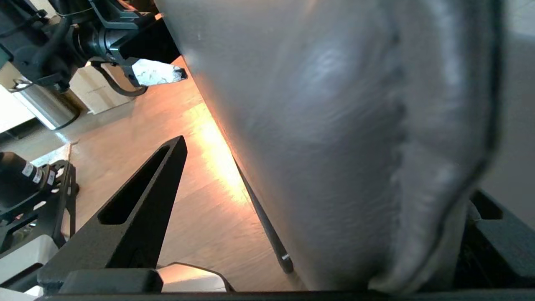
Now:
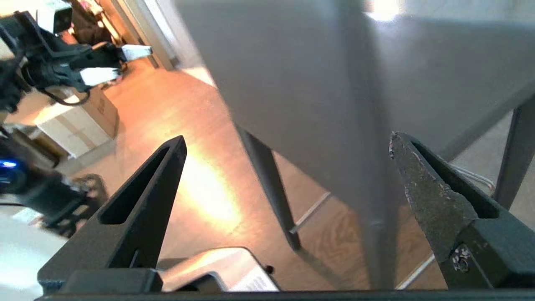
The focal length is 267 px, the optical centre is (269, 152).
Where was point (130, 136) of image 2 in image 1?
[148, 101]
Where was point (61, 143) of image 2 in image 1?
[81, 97]
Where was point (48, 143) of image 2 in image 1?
[70, 95]
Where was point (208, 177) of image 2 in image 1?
[214, 164]
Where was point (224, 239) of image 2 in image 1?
[215, 239]
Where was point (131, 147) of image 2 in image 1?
[146, 114]
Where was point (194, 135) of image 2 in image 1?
[210, 112]
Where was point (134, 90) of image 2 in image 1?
hidden
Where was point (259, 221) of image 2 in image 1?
[255, 229]
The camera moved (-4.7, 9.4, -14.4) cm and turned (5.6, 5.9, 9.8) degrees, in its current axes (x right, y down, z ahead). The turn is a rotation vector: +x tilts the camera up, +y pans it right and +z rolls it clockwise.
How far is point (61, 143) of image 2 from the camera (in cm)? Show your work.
In image 1: (81, 97)
Lens distortion: small
Corrected for the turn = (81, 97) rotated by (-5.6, -5.9, -9.8) degrees = (34, 158)
Parallax in x = 34 - 61 = -27 px
Pixels from centre = 34 - 269 = -235 px
Depth = (focal length * move right - pixels from centre * move ahead) / parallax = (267 * (-4.7) - (-235) * (-14.4)) / (-27) = (-1254.9 - 3384) / (-27) = -4638.9 / (-27) = 171.8 cm
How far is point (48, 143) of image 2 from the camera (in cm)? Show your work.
In image 1: (70, 95)
Lens distortion: small
Corrected for the turn = (70, 95) rotated by (-5.6, -5.9, -9.8) degrees = (21, 157)
Parallax in x = 21 - 48 = -27 px
Pixels from centre = 21 - 269 = -248 px
Depth = (focal length * move right - pixels from centre * move ahead) / parallax = (267 * (-4.7) - (-248) * (-14.4)) / (-27) = (-1254.9 - 3571.2) / (-27) = -4826.1 / (-27) = 178.7 cm
